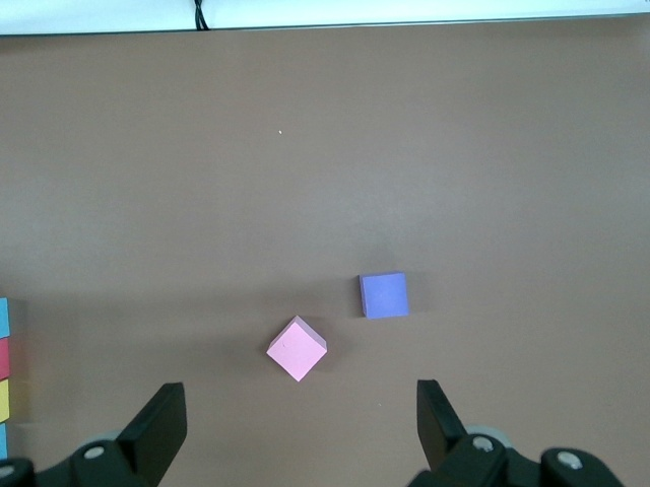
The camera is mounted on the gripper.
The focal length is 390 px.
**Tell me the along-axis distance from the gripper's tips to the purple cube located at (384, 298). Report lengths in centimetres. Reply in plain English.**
In the pointing direction, the distance still to close between the jaws and the purple cube located at (384, 298) is 38.0 cm.

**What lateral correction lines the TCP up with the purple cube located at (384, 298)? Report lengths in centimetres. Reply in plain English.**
The off-center distance of the purple cube located at (384, 298) from the gripper centerline is 9.4 cm right.

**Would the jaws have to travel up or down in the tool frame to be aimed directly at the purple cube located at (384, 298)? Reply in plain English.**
In the gripper's frame, the vertical direction toward the purple cube located at (384, 298) is down.

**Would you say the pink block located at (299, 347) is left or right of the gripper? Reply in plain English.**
To line up with the pink block located at (299, 347), the gripper must shift left.

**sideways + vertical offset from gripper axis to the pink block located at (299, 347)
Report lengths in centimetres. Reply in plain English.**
In the gripper's own frame, pointing the fingers straight at the pink block located at (299, 347) calls for a shift of 2.5 cm left and 12.8 cm down.

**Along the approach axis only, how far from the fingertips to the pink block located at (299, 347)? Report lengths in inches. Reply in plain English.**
The approach-axis offset between the TCP and the pink block located at (299, 347) is 14.8 in.

